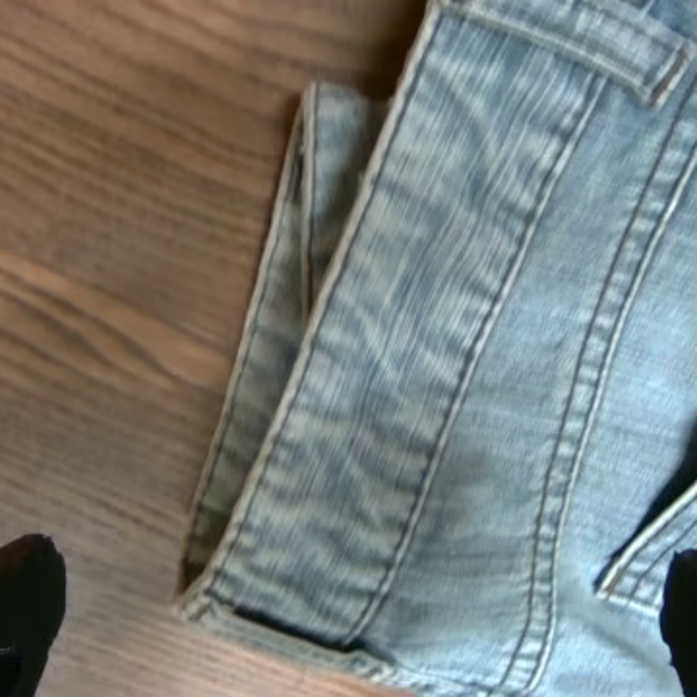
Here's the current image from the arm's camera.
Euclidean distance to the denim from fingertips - 12 cm
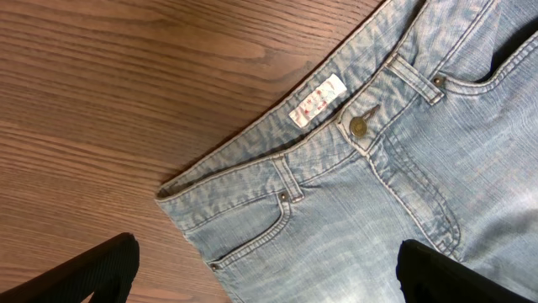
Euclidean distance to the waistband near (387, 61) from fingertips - 20 cm
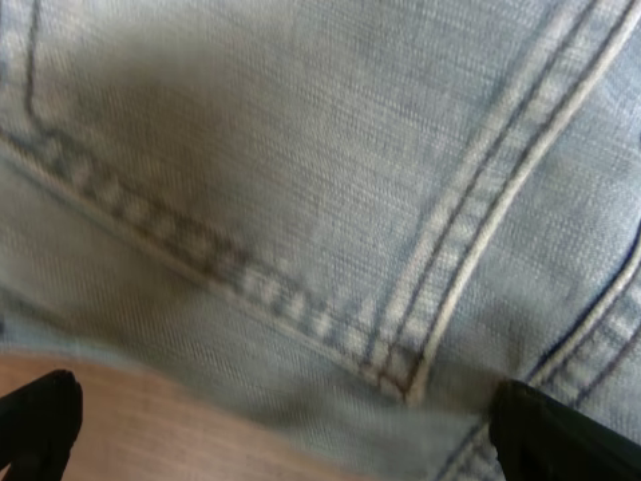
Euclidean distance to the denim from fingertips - 4 cm
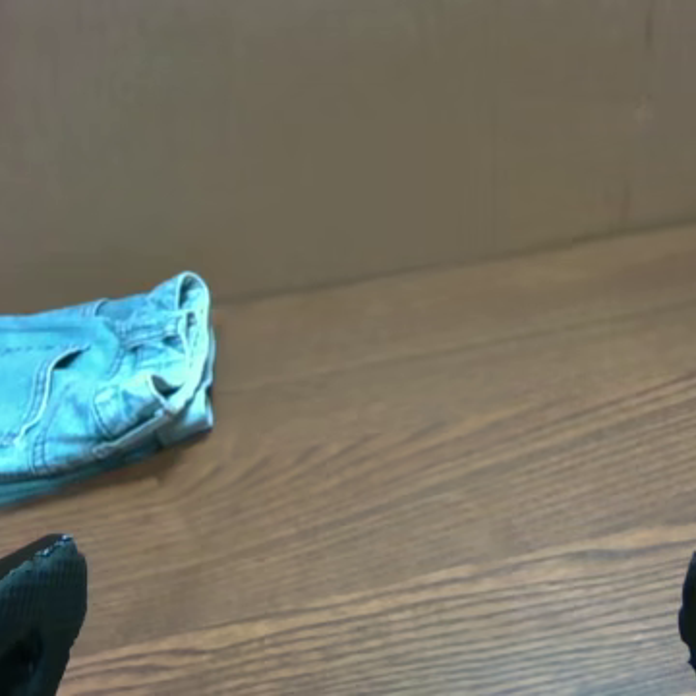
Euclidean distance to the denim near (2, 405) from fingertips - 41 cm
